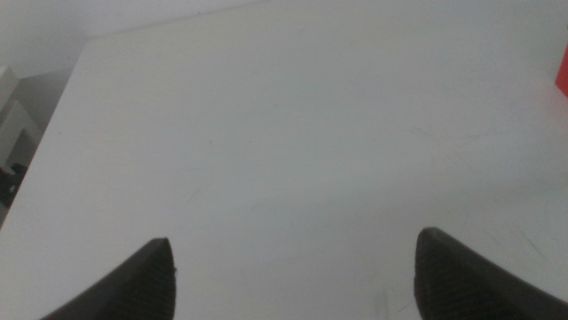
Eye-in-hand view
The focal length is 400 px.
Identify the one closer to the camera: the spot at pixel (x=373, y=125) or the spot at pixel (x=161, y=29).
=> The spot at pixel (x=373, y=125).
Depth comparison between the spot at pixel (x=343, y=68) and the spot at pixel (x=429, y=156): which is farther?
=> The spot at pixel (x=343, y=68).
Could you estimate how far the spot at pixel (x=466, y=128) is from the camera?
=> Approximately 32.5 centimeters.
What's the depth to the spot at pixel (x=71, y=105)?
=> Approximately 46.3 centimeters.
